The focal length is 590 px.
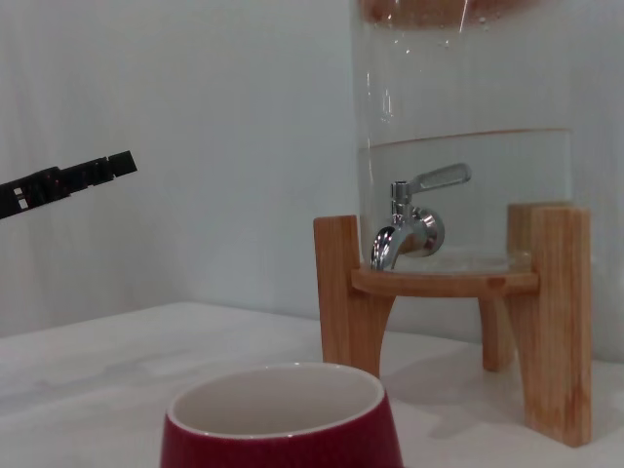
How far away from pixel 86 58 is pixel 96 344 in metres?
0.590

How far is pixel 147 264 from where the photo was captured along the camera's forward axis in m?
1.013

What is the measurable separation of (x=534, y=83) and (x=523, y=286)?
0.426 feet

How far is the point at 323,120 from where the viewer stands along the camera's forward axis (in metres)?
0.698

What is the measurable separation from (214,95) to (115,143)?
0.954ft

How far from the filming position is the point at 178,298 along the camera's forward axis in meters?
0.960

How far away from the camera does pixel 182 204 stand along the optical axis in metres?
0.920

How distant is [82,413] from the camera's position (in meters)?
0.466

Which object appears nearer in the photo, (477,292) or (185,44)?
(477,292)

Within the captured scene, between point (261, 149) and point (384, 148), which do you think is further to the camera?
point (261, 149)

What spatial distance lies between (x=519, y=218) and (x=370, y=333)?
14.0cm

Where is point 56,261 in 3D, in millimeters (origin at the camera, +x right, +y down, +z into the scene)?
(-555, 54, 1258)

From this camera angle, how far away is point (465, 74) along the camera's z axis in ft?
1.240

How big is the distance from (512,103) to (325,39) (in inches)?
14.13

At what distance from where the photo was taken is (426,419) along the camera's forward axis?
40.7 cm

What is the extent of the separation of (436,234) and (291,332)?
354 mm

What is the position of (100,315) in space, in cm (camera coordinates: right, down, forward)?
(-42.3, 15.3, 115.3)

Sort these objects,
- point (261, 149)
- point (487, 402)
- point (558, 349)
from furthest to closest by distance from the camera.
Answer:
point (261, 149), point (487, 402), point (558, 349)

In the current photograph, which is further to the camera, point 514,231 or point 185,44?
point 185,44

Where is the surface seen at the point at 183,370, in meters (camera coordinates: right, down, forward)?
(-0.130, 0.129, 0.568)

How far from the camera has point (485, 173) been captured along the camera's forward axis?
365mm

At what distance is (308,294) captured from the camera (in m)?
0.753

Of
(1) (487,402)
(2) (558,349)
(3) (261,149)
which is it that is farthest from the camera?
(3) (261,149)
